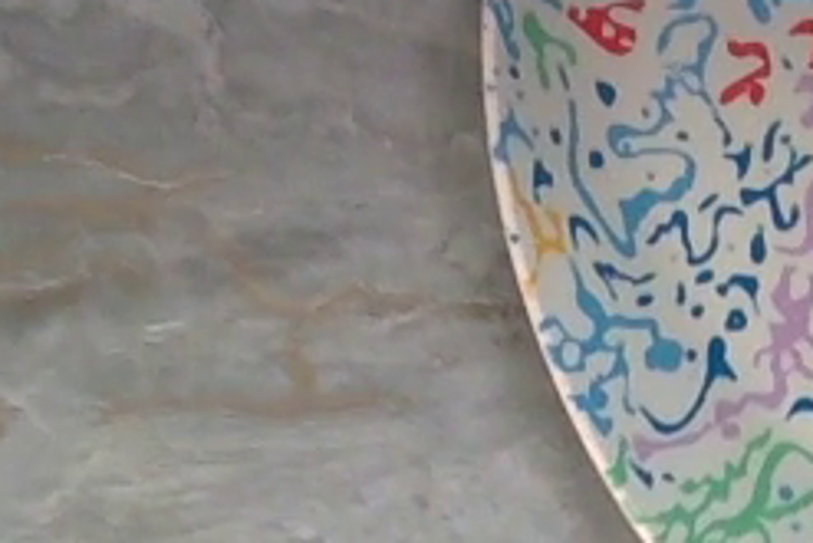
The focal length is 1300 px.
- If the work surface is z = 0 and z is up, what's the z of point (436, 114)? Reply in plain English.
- Measured up from the work surface, point (436, 114) is at 0.0 cm.
